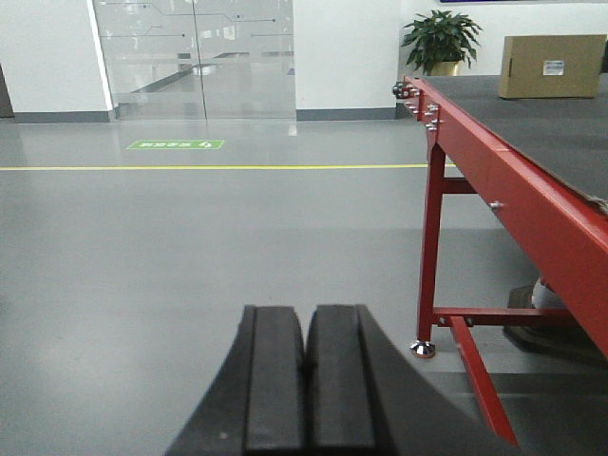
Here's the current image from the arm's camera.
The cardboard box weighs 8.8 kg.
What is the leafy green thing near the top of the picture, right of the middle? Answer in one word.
Plant
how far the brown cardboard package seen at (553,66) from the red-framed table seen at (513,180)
0.68 m
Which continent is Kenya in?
Kenya is in Africa.
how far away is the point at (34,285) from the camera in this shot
1.84 m
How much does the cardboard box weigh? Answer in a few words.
8.8 kg
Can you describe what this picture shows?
A dark gripper points into a large room with a shiny grey floor, where a red-framed conveyor or table on the right holds a box, with a green plant behind it.
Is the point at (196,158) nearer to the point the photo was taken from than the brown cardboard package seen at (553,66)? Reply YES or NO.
NO
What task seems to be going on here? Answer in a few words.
Possibly handling a box
